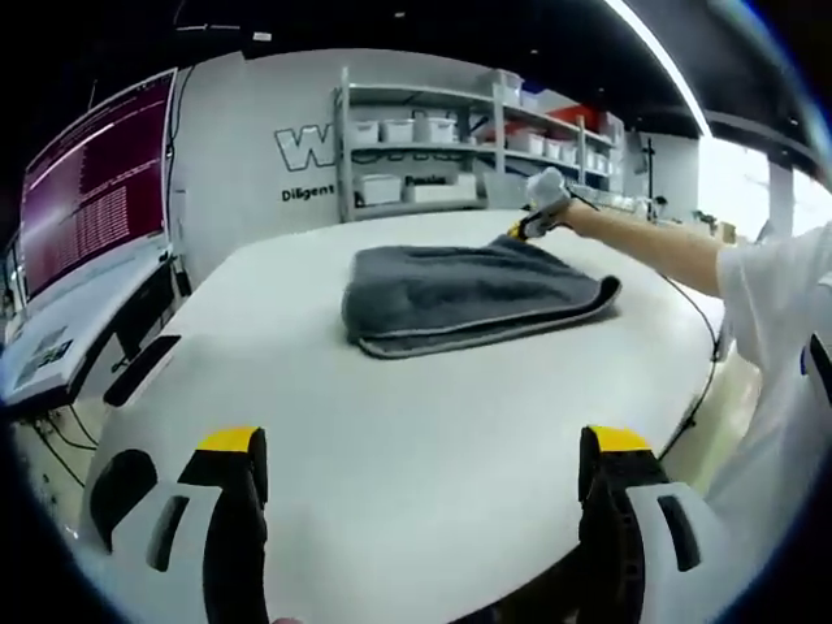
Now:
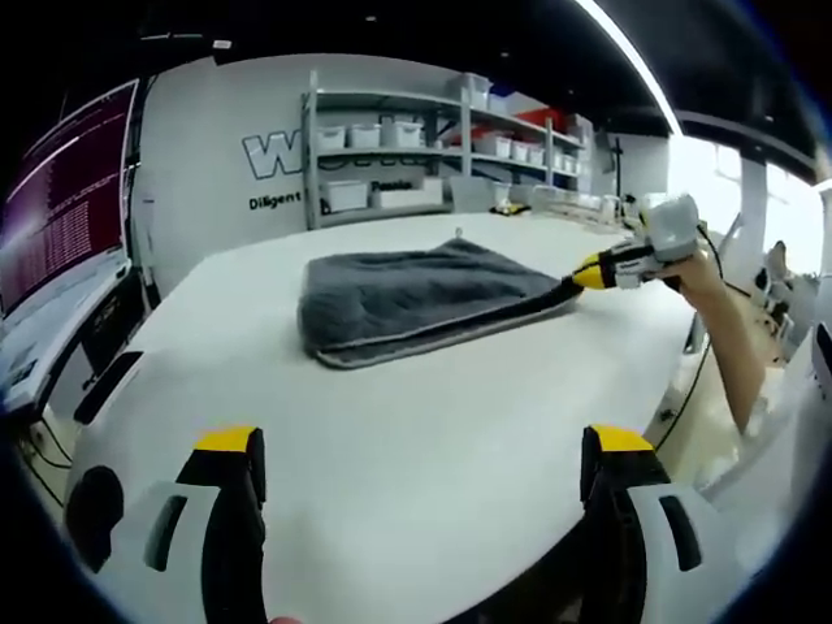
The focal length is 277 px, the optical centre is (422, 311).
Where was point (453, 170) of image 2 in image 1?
[486, 167]
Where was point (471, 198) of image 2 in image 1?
[504, 195]
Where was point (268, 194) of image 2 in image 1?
[301, 186]
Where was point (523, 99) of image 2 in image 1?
[554, 96]
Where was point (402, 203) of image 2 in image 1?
[435, 198]
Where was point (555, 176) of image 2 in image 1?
[587, 175]
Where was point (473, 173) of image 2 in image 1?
[507, 170]
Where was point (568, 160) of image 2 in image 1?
[600, 159]
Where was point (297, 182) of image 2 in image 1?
[330, 175]
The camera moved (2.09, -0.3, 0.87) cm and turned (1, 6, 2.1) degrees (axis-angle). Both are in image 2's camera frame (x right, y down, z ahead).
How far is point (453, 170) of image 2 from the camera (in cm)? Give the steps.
Same point in image 1: (486, 167)
Lens distortion: too large to triangulate
Estimated depth ~ 304.9 cm
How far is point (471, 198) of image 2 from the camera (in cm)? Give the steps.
Same point in image 1: (504, 195)
Lens distortion: too large to triangulate
Estimated depth ~ 236.4 cm
